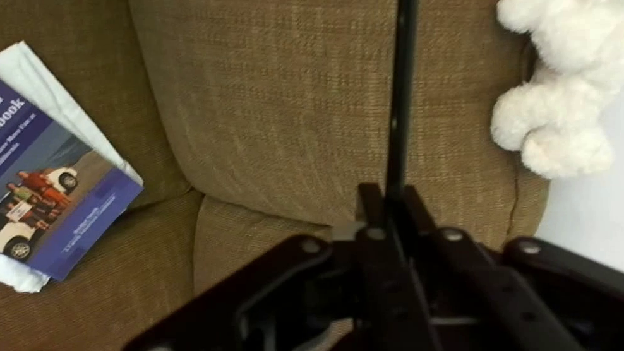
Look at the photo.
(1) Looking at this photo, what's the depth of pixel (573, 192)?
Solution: 58.3 cm
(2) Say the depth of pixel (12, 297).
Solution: 56.6 cm
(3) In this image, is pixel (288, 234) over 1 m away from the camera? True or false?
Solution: false
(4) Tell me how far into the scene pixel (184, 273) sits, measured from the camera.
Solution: 74.2 cm
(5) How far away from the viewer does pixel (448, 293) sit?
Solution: 11.5 cm
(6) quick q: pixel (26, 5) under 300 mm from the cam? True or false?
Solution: false
